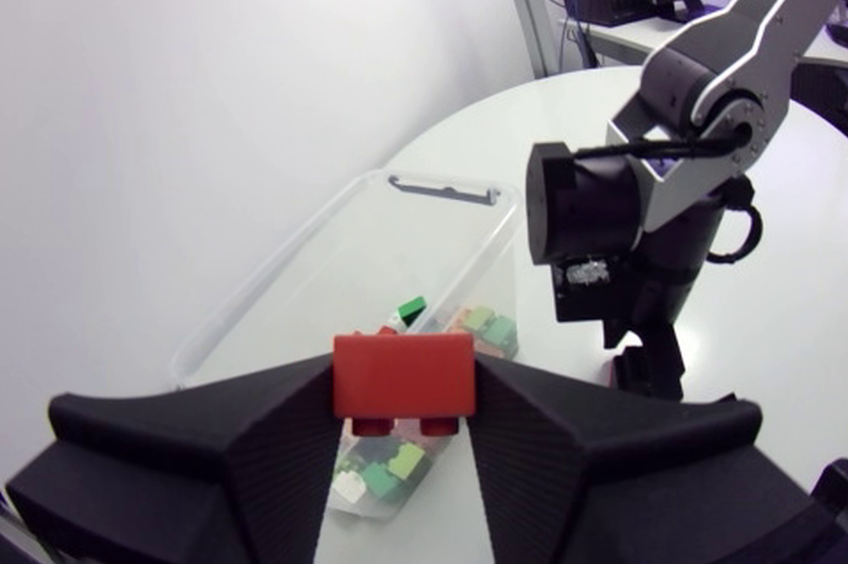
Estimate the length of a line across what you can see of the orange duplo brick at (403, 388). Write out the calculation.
Real span ≈ 1.9 cm
Endpoints: (403, 336), (403, 418)
Apparent span = 418 - 336 = 82 px
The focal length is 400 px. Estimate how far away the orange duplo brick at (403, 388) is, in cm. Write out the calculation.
Distance from the camera = focal length × real span / apparent span = 400 × 1.9 / 82 = 9.3 cm
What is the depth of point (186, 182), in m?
0.518
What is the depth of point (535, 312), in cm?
41.6
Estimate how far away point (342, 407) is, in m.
0.087
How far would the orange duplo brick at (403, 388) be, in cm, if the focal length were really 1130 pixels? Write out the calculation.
Distance from the camera = focal length × real span / apparent span = 1130 × 1.9 / 82 = 26.2 cm
